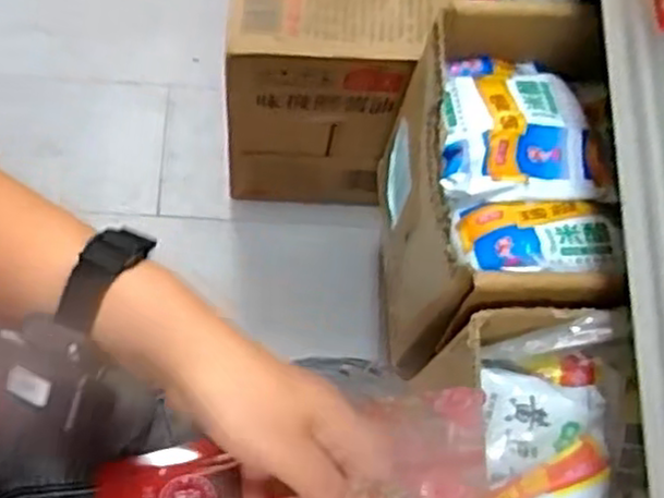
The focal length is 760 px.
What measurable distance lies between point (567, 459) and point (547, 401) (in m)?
0.046

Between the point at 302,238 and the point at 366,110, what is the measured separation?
22.4cm

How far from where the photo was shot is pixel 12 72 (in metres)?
1.121

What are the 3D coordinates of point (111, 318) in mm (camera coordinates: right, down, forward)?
(-105, 33, 348)

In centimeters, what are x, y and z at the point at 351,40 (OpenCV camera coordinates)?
(1.2, -20.2, 81.7)

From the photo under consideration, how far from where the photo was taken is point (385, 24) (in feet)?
2.723

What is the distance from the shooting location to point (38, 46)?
1.140m

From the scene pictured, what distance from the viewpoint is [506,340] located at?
59.1 centimetres

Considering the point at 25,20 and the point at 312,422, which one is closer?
the point at 312,422

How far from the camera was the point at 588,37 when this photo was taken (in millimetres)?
703

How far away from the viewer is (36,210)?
36.7 centimetres

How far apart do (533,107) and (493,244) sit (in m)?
0.126

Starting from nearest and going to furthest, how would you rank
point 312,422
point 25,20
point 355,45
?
point 312,422 → point 355,45 → point 25,20

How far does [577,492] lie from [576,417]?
5.8 cm

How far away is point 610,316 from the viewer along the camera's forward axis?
22.60 inches

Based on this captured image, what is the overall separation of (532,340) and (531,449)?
9.0cm

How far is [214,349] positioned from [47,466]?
0.509 feet

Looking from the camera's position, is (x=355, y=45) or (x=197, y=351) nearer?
(x=197, y=351)

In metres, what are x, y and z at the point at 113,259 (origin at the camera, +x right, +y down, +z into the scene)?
(-0.105, 0.005, 0.354)

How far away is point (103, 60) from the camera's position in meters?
1.137

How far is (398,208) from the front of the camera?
75.1cm

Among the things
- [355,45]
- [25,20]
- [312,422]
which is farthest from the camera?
[25,20]
